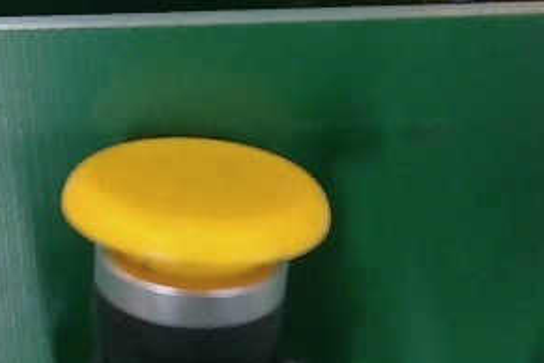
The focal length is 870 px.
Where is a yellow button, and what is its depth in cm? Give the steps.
Location: (200, 214)
Endpoints: (65, 190), (323, 234)
Size in pixels = sqrt((323 - 65)^2 + (234 - 190)^2) = 262 px
Actual size: about 4.0 cm
Distance = focal length * actual size / size in pixels = 870 * 4.0 / 262 = 13.3 cm
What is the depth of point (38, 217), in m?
0.15
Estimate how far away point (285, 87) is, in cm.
14.4
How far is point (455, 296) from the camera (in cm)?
15.2
